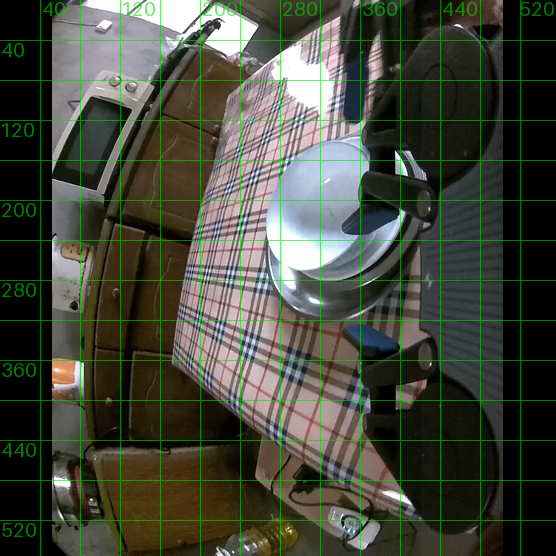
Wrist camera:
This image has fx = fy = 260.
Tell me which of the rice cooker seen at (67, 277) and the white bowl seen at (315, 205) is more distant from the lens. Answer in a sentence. Of the rice cooker seen at (67, 277) and the white bowl seen at (315, 205), the more distant from the viewpoint is the rice cooker.
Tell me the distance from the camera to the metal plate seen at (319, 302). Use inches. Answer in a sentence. From the viewpoint of this photo, the metal plate seen at (319, 302) is 10.6 inches away.
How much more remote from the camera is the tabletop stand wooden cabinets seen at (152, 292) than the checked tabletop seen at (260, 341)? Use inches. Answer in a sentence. The range offset of the tabletop stand wooden cabinets seen at (152, 292) beyond the checked tabletop seen at (260, 341) is 14.5 inches.
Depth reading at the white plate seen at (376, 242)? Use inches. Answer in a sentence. Along the camera's viewing axis, the white plate seen at (376, 242) is 7.6 inches out.
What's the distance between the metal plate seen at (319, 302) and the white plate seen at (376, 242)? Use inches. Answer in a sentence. The actual distance between the metal plate seen at (319, 302) and the white plate seen at (376, 242) is close to 3.9 inches.
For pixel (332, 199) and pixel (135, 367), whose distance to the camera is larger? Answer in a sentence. Of pixel (332, 199) and pixel (135, 367), the one sitting further away is pixel (135, 367).
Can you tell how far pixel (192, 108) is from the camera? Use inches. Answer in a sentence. Judging by eye, pixel (192, 108) is 28.3 inches from the camera.
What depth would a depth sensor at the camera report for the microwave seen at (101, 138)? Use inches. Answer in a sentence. The microwave seen at (101, 138) appears at a camera distance of 23.4 inches.
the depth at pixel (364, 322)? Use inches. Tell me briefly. The distance between the lens and pixel (364, 322) is 9.9 inches.
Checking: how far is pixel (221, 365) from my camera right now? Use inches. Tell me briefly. The z-distance from the camera to pixel (221, 365) is 16.2 inches.
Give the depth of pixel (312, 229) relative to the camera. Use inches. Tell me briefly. The depth at pixel (312, 229) is 10.6 inches.
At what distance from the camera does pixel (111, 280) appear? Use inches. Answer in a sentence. In this image, the depth of pixel (111, 280) is roughly 24.3 inches.
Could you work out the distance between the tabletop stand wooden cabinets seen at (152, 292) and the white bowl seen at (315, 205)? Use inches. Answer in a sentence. The estimated distance from the white bowl seen at (315, 205) to the tabletop stand wooden cabinets seen at (152, 292) is 25.6 inches.
